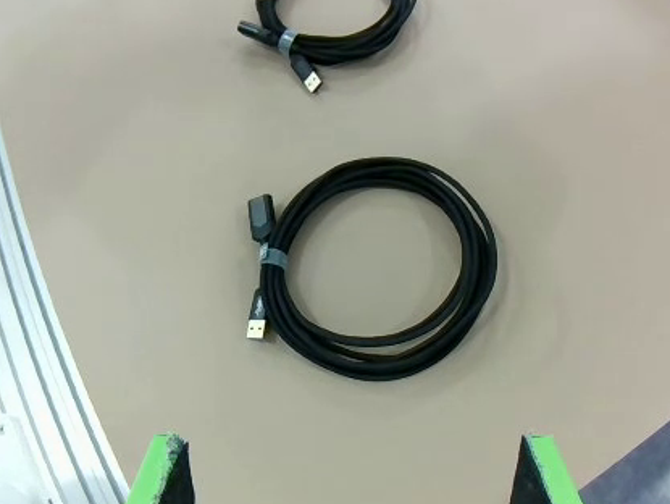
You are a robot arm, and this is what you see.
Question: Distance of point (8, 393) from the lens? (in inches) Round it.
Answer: 21 in

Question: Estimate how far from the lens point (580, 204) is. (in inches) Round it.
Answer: 15 in

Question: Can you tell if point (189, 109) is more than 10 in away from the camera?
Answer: Yes

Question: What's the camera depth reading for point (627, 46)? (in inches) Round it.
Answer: 17 in

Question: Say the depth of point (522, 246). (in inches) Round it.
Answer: 15 in

